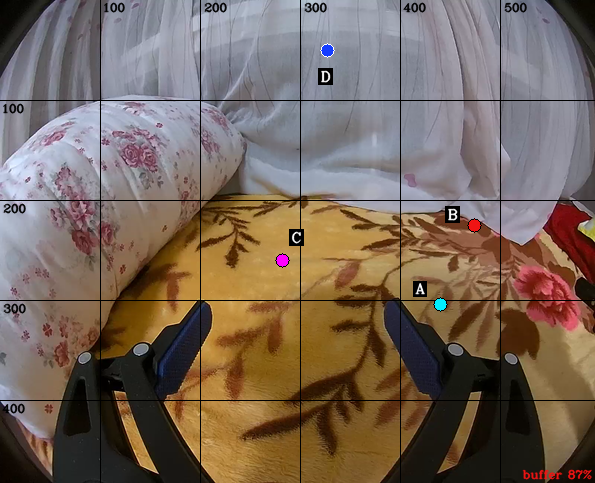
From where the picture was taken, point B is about forty centimetres away.
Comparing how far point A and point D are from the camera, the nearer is point A.
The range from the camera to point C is thirty-two centimetres.
